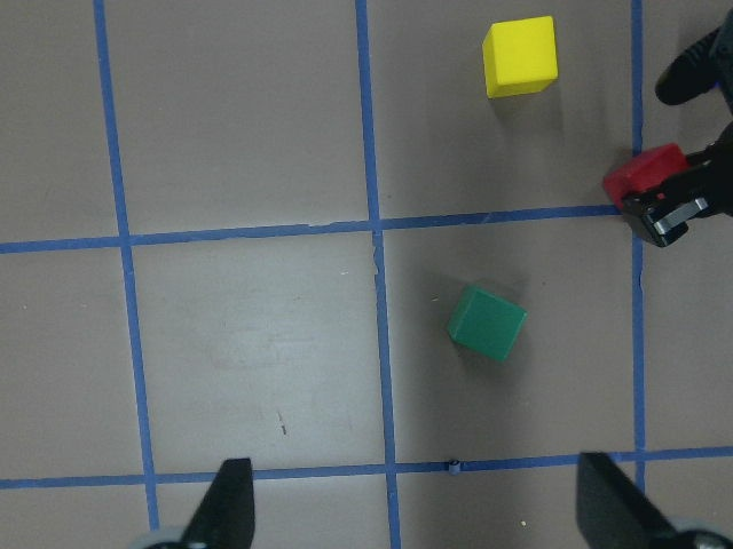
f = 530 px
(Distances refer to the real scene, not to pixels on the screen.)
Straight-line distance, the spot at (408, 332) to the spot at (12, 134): 41.7 cm.
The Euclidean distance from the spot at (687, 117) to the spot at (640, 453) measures 31.8 cm.
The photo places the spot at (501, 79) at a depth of 43.3 cm.
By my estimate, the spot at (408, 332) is 50.6 cm from the camera.
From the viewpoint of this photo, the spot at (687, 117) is 47.7 cm away.
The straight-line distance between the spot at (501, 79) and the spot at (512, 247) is 15.0 cm.
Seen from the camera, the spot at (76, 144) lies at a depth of 49.6 cm.
